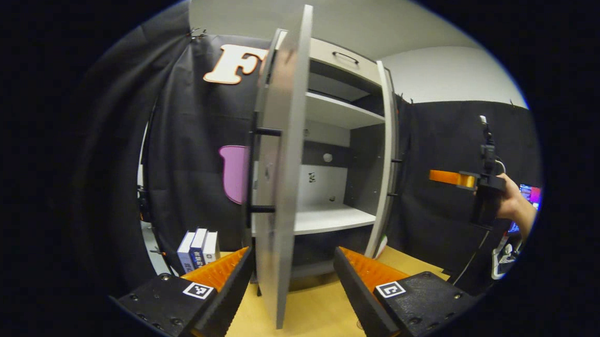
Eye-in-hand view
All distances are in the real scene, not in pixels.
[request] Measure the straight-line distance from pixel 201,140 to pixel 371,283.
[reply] around 802 mm
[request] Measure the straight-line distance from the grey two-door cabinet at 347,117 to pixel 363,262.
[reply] around 610 mm
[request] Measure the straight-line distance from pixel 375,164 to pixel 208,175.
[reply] around 732 mm
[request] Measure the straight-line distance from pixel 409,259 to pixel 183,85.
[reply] around 1596 mm
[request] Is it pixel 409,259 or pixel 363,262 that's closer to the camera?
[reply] pixel 363,262
